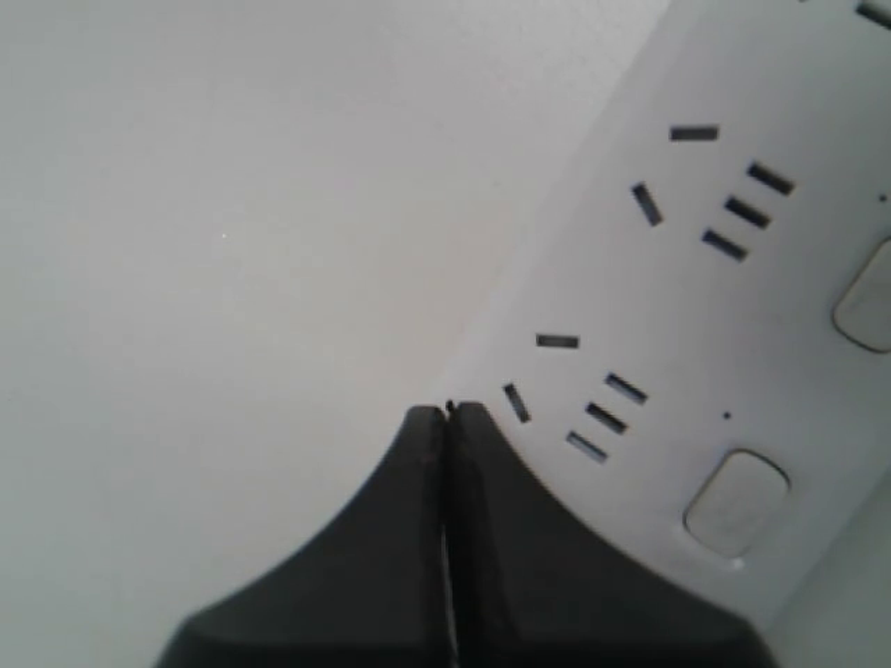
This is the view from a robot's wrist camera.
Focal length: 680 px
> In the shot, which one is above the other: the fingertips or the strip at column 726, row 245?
In the shot, the strip at column 726, row 245 is above the fingertips.
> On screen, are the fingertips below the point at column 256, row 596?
No.
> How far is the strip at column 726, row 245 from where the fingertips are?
6.0 cm, roughly.
